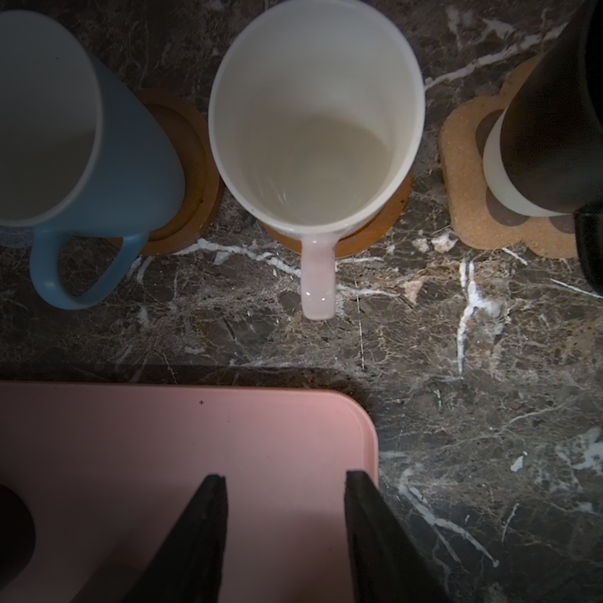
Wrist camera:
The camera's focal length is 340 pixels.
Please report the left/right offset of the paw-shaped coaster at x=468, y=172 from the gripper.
right: 12 centimetres
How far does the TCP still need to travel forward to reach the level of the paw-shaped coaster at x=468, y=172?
17 centimetres
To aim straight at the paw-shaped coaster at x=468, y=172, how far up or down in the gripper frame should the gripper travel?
up: 6 centimetres
